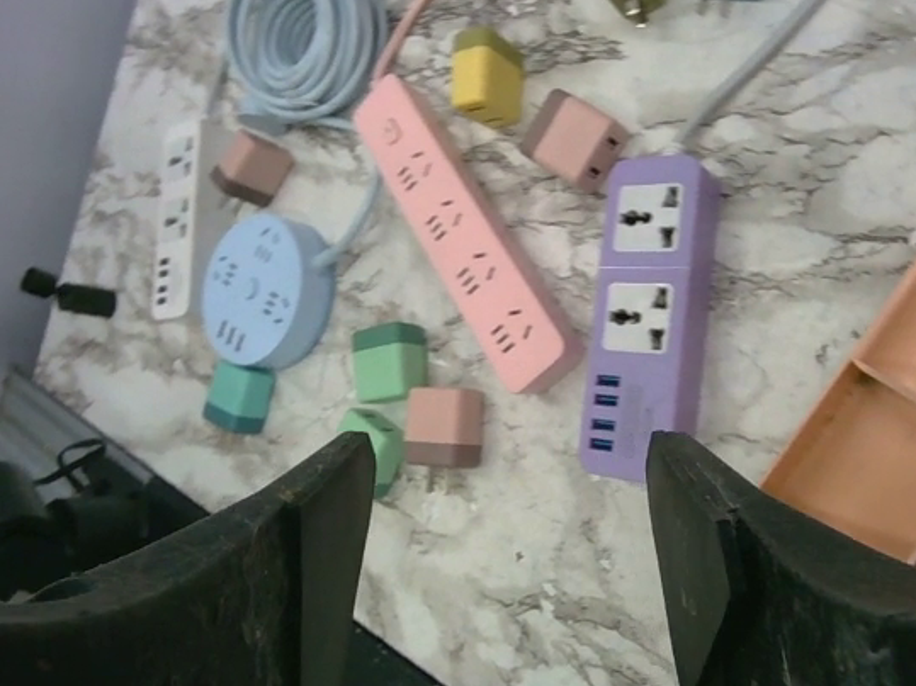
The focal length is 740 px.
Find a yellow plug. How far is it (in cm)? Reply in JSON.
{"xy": [488, 65], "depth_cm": 41.5}
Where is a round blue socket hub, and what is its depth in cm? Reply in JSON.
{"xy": [267, 298], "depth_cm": 50.5}
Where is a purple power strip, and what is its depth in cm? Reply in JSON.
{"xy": [663, 189], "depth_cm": 35.8}
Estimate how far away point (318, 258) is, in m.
0.497
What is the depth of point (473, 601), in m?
0.426
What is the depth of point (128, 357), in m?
0.641
